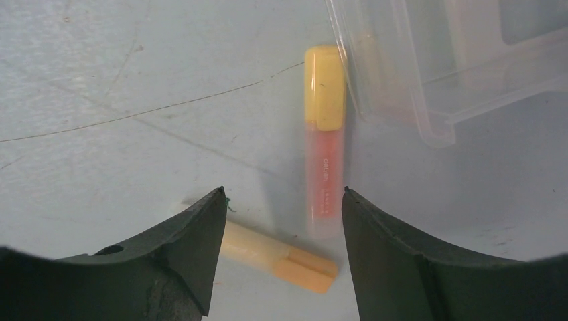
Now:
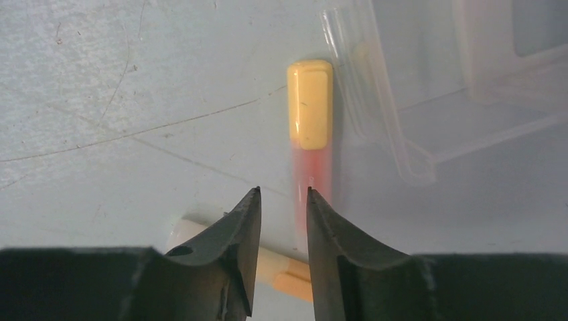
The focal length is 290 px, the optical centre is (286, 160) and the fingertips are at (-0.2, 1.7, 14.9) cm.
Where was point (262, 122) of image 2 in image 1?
[266, 104]
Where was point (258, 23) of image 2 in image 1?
[264, 7]
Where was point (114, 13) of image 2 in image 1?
out of view
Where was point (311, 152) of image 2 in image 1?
[326, 133]
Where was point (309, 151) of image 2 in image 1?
[324, 132]
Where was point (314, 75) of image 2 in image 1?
[331, 58]
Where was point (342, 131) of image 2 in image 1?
[350, 116]
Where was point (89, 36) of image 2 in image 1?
[97, 15]
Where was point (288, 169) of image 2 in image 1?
[291, 152]
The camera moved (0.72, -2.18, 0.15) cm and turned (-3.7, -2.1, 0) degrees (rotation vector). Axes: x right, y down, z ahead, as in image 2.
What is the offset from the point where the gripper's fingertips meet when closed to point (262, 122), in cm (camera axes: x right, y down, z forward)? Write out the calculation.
Same point in image 1: (266, 104)
Lens distortion: small
Without the rotation = (266, 104) rotated by (3.7, 2.1, 0) degrees = (276, 84)
Parallax in y = 84 − 122 = -38 px
Pixels from centre = 84 − 160 = -76 px
Depth = (focal length × move down − pixels from centre × move ahead) ÷ parallax = (290 × (-2.18) − (-76) × 0.15) ÷ (-38) = (-632.2 − (-11.4)) ÷ (-38) = -620.8 ÷ (-38) = 16.3 cm
Right of the camera = (x − centre x) × depth ÷ focal length = (262 − 286) × 16.3 ÷ 290 = -1.3 cm
Down from the camera = (y − centre y) × depth ÷ focal length = (122 − 160) × 16.3 ÷ 290 = -2.1 cm
Offset = (right, down, depth) − fingertips = (-1.3, -2.1, 16.3) − (-0.2, 1.7, 14.9) = (-1.1, -3.8, 1.4) cm
If I closed now, would that point be between the fingertips? no
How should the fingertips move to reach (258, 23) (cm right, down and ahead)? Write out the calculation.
Same point in image 1: (264, 7)
Lens distortion: small
Without the rotation = (264, 7) rotated by (3.7, 2.1, 0) degrees = (274, -17)
Parallax in y = -17 − 23 = -40 px
Pixels from centre = -17 − 160 = -177 px
Depth = (focal length × move down − pixels from centre × move ahead) ÷ parallax = (290 × (-2.18) − (-177) × 0.15) ÷ (-40) = (-632.2 − (-26.55)) ÷ (-40) = -605.65 ÷ (-40) = 15.1 cm
Right of the camera = (x − centre x) × depth ÷ focal length = (258 − 286) × 15.1 ÷ 290 = -1.5 cm
Down from the camera = (y − centre y) × depth ÷ focal length = (23 − 160) × 15.1 ÷ 290 = -7.1 cm
Offset = (right, down, depth) − fingertips = (-1.5, -7.1, 15.1) − (-0.2, 1.7, 14.9) = (-1.3, -8.8, 0.2) cm
If I closed now, would that point be between the fingertips? no
